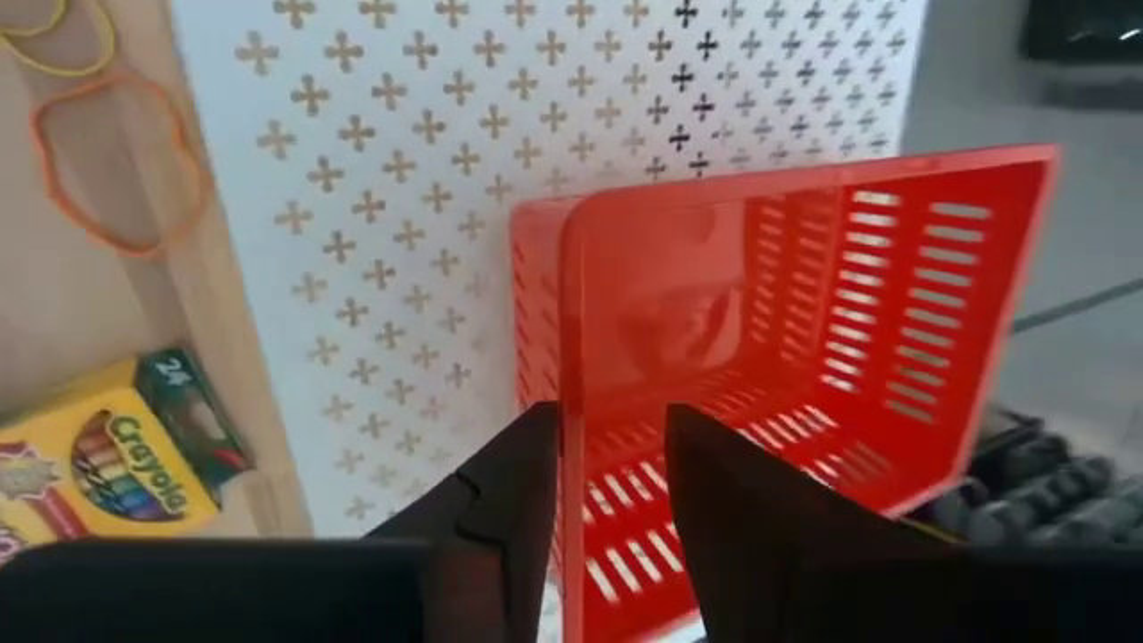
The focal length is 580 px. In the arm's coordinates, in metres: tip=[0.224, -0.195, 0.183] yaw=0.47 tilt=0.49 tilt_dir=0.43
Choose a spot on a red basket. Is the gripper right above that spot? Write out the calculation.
Red basket: at (788, 300)
Where the gripper would land: (535, 348)
Offset right in the image ≈ 0.110 m
Offset up in the image ≈ -0.012 m, after correcting for the viewing angle (in raw pixels, the point is above the landing spot)
Image right, in the arm's axes = (cos(yaw), sin(yaw)) = (cos(0.47), sin(0.47)) = (0.892, 0.453)
Image up, in the arm's axes = (-sin(yaw), cos(yaw)) = (-0.453, 0.892)
Move = offset right × image right + offset up × image up = 0.110 × (0.892, 0.453) + (-0.012) × (-0.453, 0.892) = (0.104, 0.039) m
Target = tip + move = (0.224, -0.195) + (0.104, 0.039) = (0.328, -0.156) m
Length of the move = √(0.104² + 0.039²) = 0.111 m
Lined up (within 0.02 m)? 0.111 ≥ 0.02, so no
